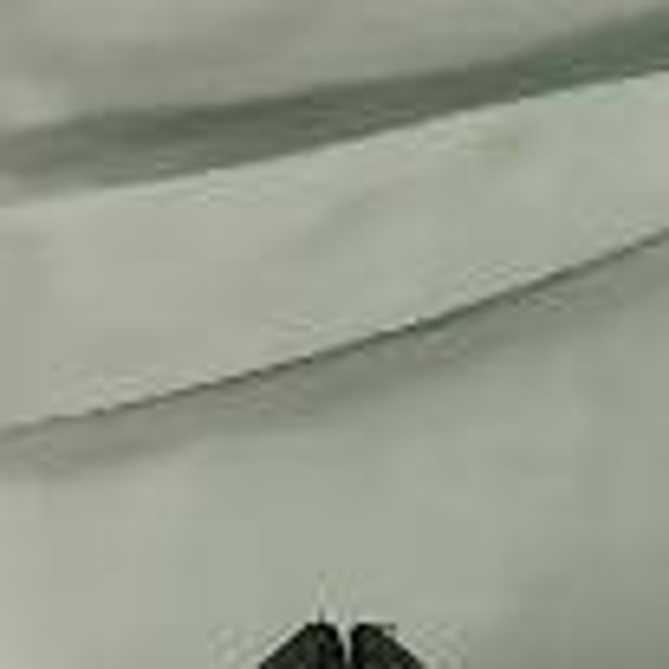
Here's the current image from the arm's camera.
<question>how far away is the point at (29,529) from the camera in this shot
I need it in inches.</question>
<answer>Roughly 11.2in.</answer>
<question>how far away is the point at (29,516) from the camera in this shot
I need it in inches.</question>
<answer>Roughly 11.2in.</answer>
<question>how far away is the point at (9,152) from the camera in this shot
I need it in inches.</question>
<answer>Roughly 11.1in.</answer>
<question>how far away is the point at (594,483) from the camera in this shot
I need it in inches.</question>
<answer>Roughly 14.5in.</answer>
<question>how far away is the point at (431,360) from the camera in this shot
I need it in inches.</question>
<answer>Roughly 13.3in.</answer>
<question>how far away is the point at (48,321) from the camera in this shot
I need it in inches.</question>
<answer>Roughly 11.3in.</answer>
